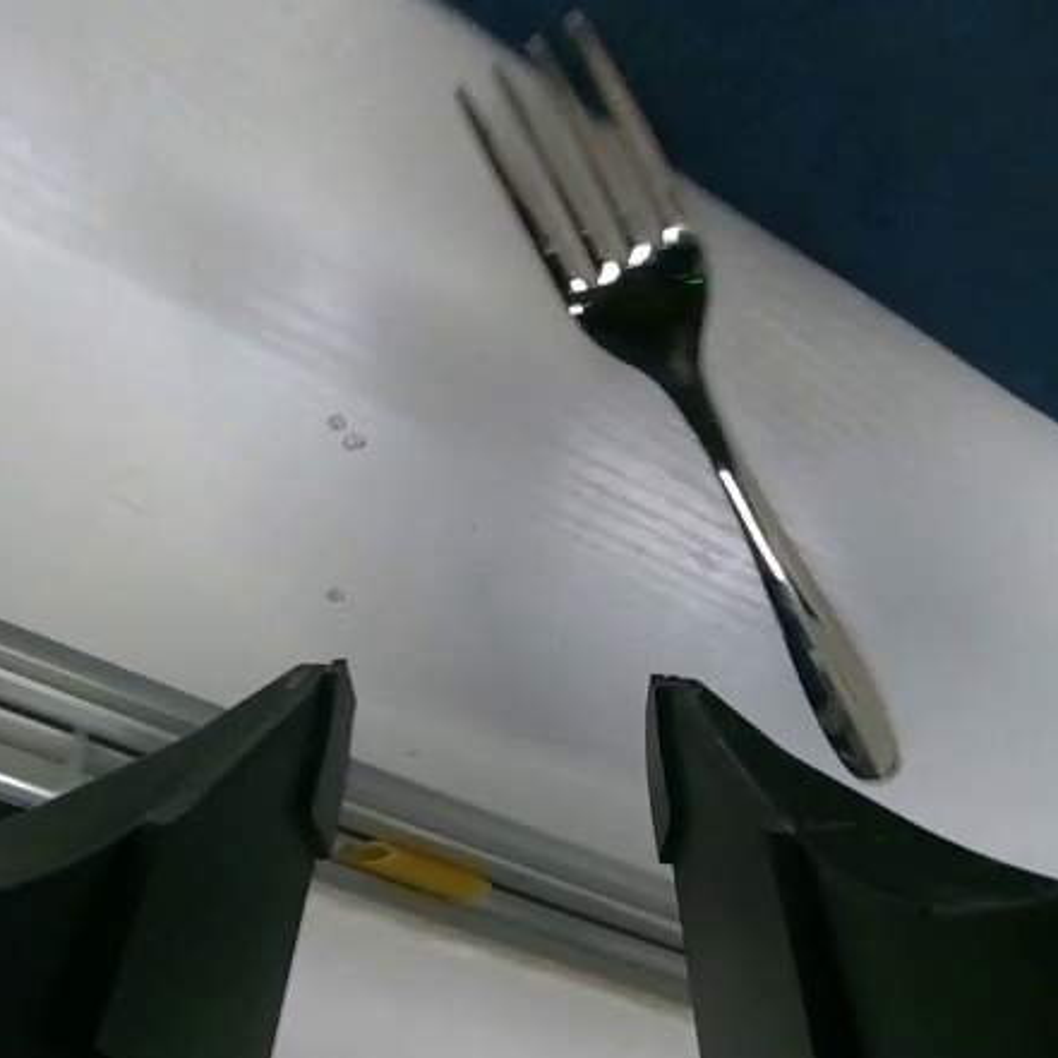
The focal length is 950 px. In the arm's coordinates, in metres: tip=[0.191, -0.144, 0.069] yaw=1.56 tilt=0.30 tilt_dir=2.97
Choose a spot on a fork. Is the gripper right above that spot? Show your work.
Fork: at (603, 221)
Going straight down, the gripper lands at: (489, 511)
Error right in the picture ~ 0.020 m
Error up in the picture ~ 0.059 m
Picture right, in the arm's axes = (cos(yaw), sin(yaw)) = (cos(1.56), sin(1.56)) = (0.011, 1.000)
Picture up, in the arm's axes = (-sin(yaw), cos(yaw)) = (-1.000, 0.011)
Move = error right * picture right + error up * picture up = 0.020 * (0.011, 1.000) + 0.059 * (-1.000, 0.011) = (-0.059, 0.021) m
New position = tip + move = (0.191, -0.144) + (-0.059, 0.021) = (0.132, -0.123) m
Length of the move = sqrt((-0.059)**2 + 0.021**2) = 0.063 m
Lined up (within 0.02 m)? 0.063 >= 0.02, so no
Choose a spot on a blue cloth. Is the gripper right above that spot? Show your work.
Blue cloth: at (1054, 181)
Going straight down, the gripper lands at: (489, 511)
Error right in the picture ~ 0.094 m
Error up in the picture ~ 0.067 m
Picture right, in the arm's axes = (cos(yaw), sin(yaw)) = (cos(1.56), sin(1.56)) = (0.011, 1.000)
Picture up, in the arm's axes = (-sin(yaw), cos(yaw)) = (-1.000, 0.011)
Move = error right * picture right + error up * picture up = 0.094 * (0.011, 1.000) + 0.067 * (-1.000, 0.011) = (-0.066, 0.095) m
New position = tip + move = (0.191, -0.144) + (-0.066, 0.095) = (0.125, -0.049) m
Length of the move = sqrt((-0.066)**2 + 0.095**2) = 0.116 m
Lined up (within 0.02 m)? 0.116 >= 0.02, so no
